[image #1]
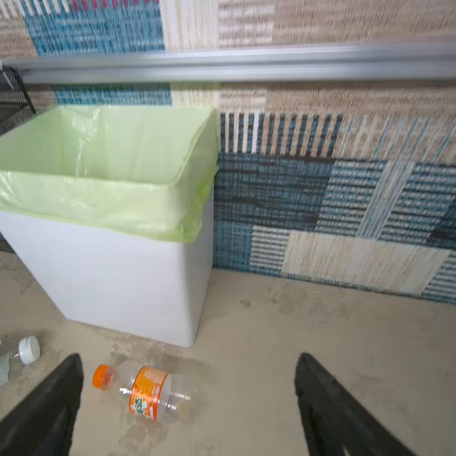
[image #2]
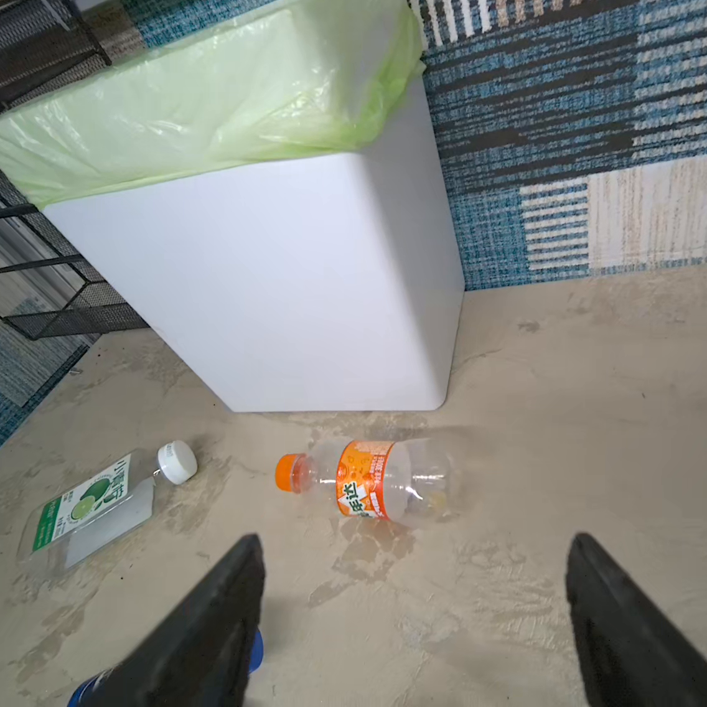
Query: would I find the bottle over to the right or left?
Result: Left.
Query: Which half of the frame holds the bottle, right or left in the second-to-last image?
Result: Left.
